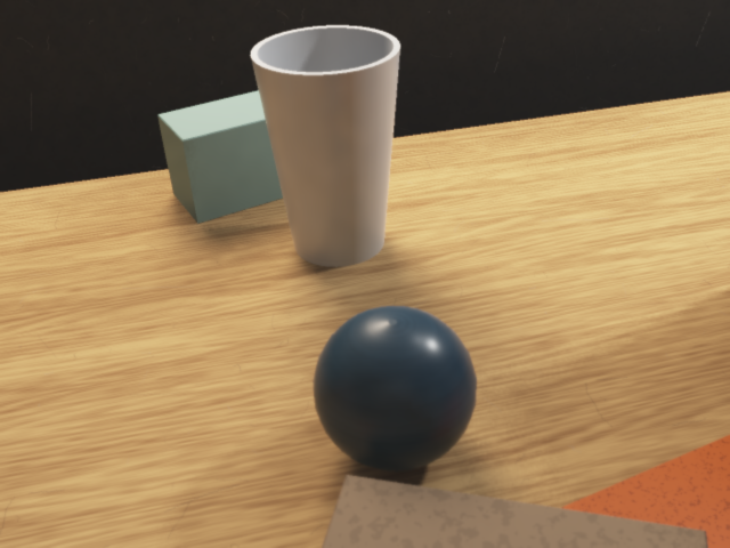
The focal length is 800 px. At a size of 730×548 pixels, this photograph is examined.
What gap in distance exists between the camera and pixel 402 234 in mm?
450

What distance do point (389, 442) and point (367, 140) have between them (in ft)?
0.54

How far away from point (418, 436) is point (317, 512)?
0.166ft

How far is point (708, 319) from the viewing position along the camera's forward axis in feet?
1.23

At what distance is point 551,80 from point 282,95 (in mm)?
366

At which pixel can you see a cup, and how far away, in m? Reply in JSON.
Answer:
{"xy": [331, 135], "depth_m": 0.375}

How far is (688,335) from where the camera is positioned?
36.6 centimetres

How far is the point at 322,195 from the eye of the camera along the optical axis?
0.40 meters

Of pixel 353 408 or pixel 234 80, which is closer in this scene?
pixel 353 408

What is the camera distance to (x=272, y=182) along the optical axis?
1.579 ft

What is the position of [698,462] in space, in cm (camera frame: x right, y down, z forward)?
(12.6, 7.2, 30.3)

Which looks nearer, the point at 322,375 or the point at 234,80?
the point at 322,375

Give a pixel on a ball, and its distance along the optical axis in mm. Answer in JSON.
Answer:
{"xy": [395, 388], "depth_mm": 269}

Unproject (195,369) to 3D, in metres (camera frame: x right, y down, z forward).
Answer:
(-0.076, 0.043, 0.361)

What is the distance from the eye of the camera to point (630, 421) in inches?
12.68

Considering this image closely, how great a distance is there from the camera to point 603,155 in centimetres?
52.1

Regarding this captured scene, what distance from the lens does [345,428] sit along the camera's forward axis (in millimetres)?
278

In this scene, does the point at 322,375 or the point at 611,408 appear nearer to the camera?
the point at 322,375

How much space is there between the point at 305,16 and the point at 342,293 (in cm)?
27.7

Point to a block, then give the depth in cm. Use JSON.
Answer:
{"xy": [220, 156], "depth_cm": 45.6}
